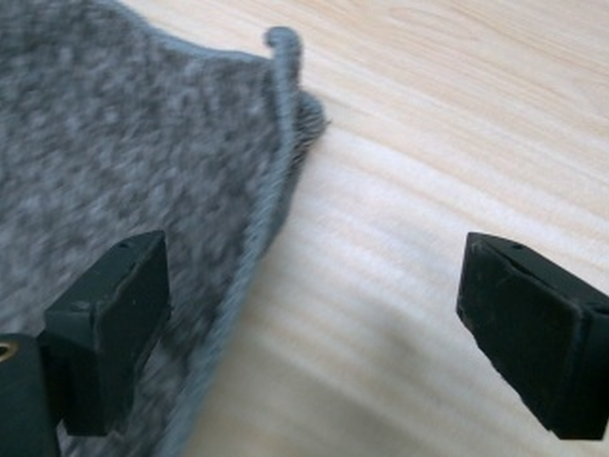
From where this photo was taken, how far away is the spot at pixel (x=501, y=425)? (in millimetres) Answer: 114
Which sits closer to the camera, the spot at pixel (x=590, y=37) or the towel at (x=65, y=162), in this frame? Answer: towel at (x=65, y=162)
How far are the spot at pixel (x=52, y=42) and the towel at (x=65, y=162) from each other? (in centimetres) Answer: 4.7
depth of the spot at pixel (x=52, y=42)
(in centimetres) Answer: 12.8
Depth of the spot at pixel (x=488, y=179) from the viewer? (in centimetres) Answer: 14.4
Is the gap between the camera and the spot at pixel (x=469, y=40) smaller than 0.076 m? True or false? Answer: False.
